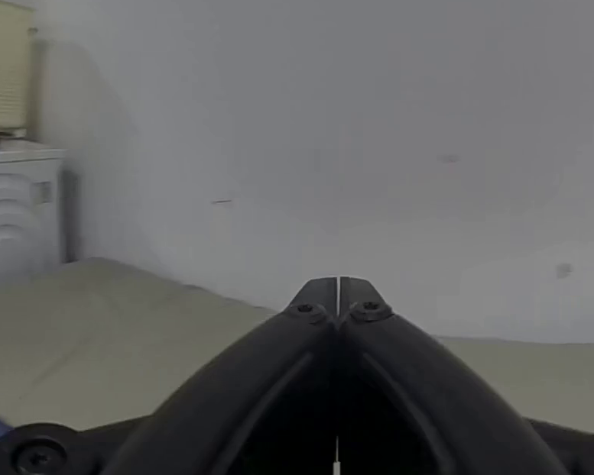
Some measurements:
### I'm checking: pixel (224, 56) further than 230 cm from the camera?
No

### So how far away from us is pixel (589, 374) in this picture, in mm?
835

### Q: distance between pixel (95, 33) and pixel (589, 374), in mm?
1823

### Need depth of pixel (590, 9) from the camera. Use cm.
84.0

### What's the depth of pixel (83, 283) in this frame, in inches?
46.9

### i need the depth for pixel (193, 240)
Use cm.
137.3

